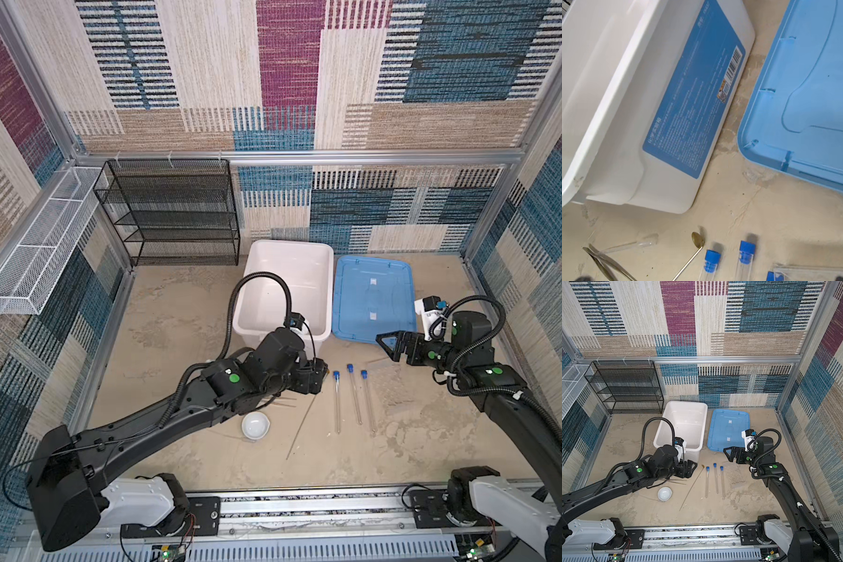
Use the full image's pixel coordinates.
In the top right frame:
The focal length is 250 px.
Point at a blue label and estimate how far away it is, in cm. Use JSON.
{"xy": [695, 88], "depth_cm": 28.5}
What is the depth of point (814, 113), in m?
0.28
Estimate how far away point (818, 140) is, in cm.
26.4
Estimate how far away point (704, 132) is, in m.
0.31
